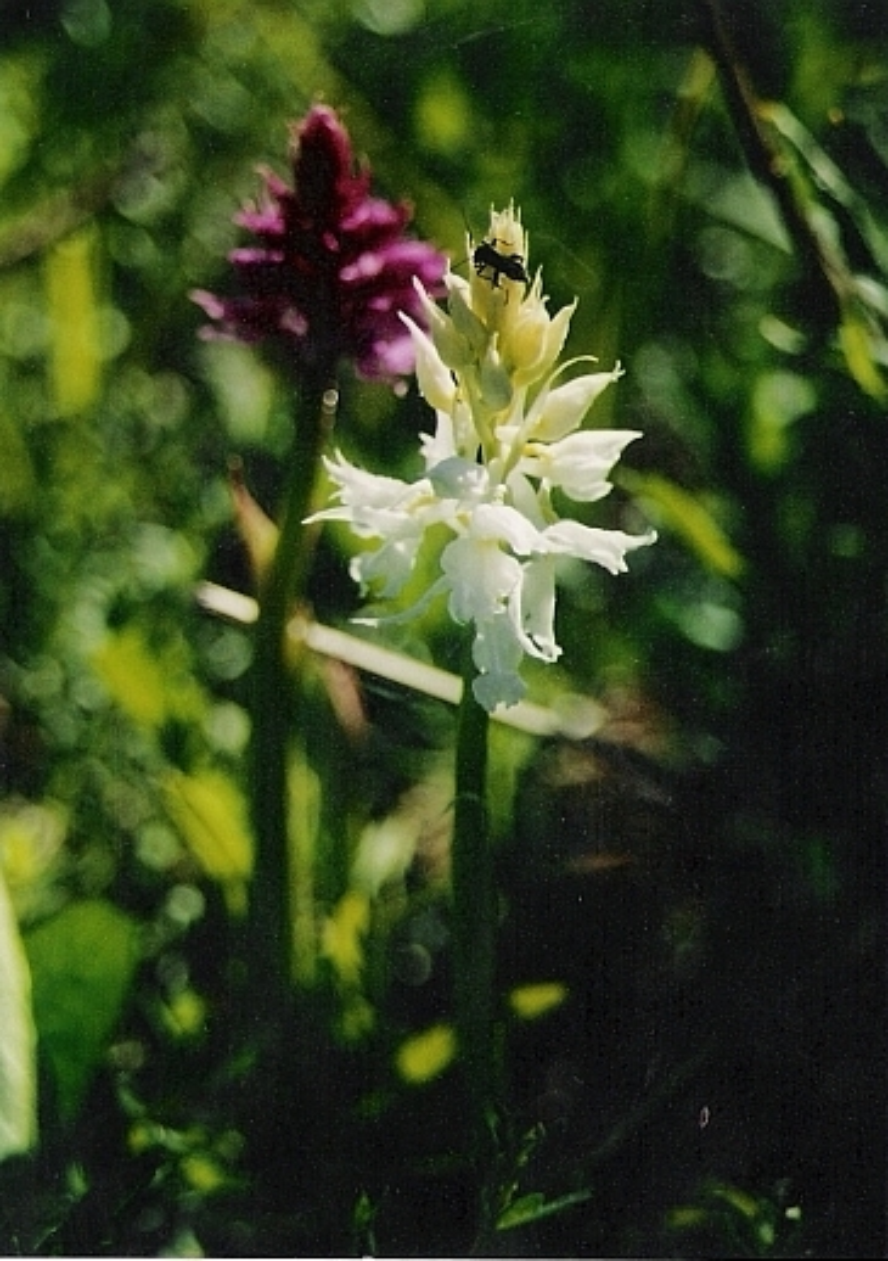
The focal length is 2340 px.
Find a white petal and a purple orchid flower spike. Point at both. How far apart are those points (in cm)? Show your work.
White petal: pixel (594, 544), depth ≈ 35.8 cm
Purple orchid flower spike: pixel (327, 264), depth ≈ 38.7 cm
Gap across the image ≈ 6.4 cm
Depth gap = 38.7 - 35.8 = 2.9 cm
Total distance = √(gap across the image² + depth gap²) = √(6.4² + 2.9²) = 7.0 cm
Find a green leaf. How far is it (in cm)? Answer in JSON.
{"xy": [79, 992], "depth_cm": 40.2}
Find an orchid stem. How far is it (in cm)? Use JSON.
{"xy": [278, 719], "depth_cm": 39.8}
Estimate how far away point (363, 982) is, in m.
0.41
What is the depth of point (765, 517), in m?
0.43
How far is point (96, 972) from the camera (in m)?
0.41
